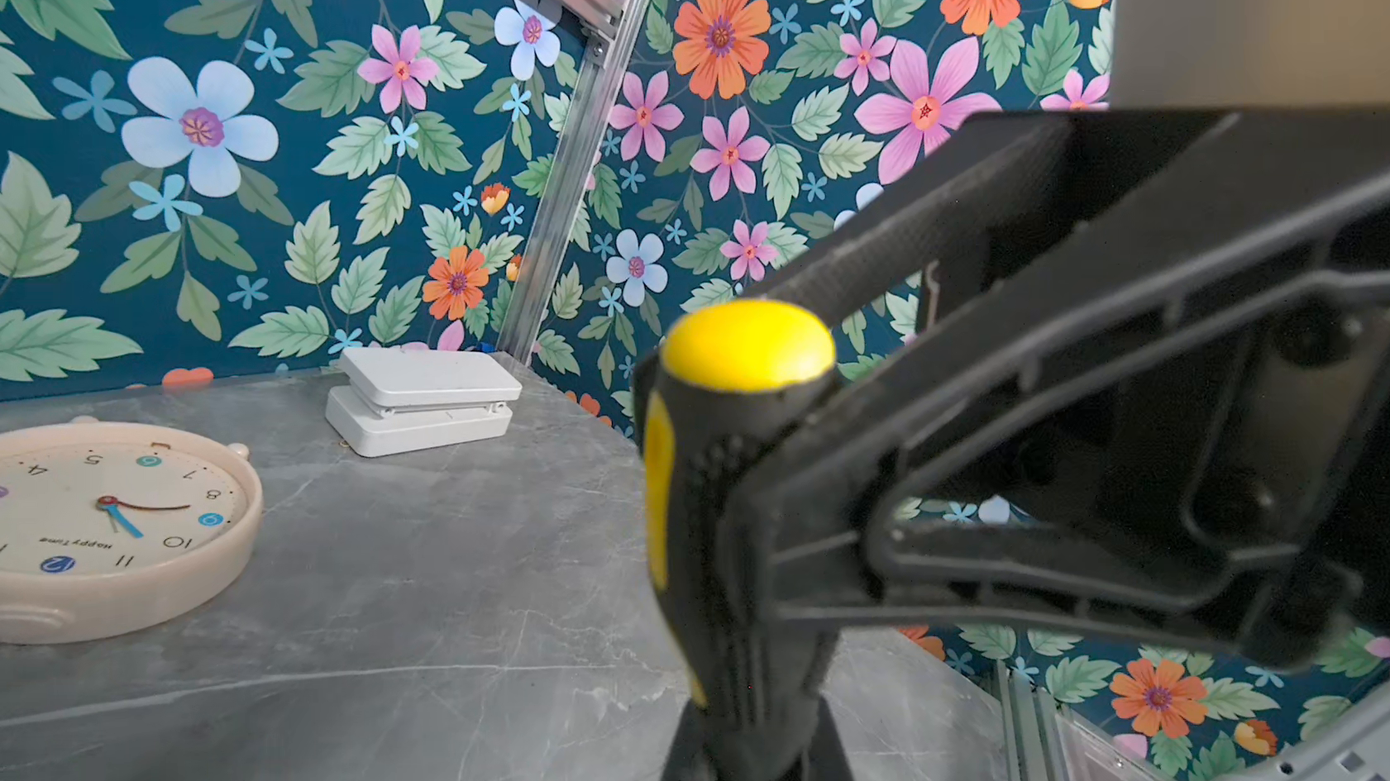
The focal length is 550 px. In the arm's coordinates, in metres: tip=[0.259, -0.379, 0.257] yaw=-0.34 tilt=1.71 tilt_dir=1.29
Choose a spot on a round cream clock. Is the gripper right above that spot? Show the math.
Round cream clock: at (112, 527)
Spot straight below the gripper: below the picture
Gap right in the picture ≈ -0.273 m
Gap up in the picture ≈ 0.185 m
Picture right, in the arm's axes = (cos(yaw), sin(yaw)) = (cos(-0.34), sin(-0.34)) = (0.943, -0.333)
Picture up, in the arm's axes = (-sin(yaw), cos(yaw)) = (0.333, 0.943)
Move = gap right × picture right + gap up × picture up = -0.273 × (0.943, -0.333) + 0.185 × (0.333, 0.943) = (-0.196, 0.265) m
New position = tip + move = (0.259, -0.379) + (-0.196, 0.265) = (0.063, -0.114) m
Distance to move = √((-0.196)² + 0.265²) = 0.330 m
Lined up (within 0.02 m)? 0.330 ≥ 0.02, so no
